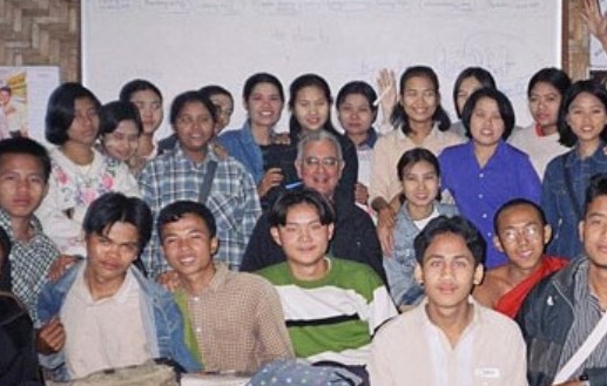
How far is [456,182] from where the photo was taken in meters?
4.21

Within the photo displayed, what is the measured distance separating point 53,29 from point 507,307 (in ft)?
15.0

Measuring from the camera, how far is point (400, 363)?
2.71 metres

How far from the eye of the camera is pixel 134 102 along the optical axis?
5267 mm

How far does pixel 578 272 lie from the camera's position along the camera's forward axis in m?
2.87

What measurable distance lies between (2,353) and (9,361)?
43 mm

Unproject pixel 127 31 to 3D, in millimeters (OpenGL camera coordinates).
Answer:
(-1320, 1230, -6006)

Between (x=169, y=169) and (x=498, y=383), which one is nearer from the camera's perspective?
(x=498, y=383)

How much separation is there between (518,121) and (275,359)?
3.63 metres

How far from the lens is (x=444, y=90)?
19.5ft

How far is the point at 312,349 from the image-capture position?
3.17 metres

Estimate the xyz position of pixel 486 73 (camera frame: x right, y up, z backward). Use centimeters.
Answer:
(121, 79, -486)

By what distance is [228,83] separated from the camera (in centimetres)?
607

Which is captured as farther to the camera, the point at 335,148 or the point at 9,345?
the point at 335,148

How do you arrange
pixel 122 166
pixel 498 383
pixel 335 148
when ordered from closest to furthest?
pixel 498 383 < pixel 335 148 < pixel 122 166

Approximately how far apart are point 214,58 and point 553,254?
10.5 feet

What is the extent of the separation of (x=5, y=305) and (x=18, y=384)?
325 millimetres

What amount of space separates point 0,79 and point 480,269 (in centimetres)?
476

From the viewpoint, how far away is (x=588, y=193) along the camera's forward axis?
3.00 meters

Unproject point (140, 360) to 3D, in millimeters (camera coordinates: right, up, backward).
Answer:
(-657, -688, -3114)

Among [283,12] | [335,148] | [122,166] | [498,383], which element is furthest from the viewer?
[283,12]

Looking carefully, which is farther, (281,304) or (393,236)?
(393,236)

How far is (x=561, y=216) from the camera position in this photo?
3993mm
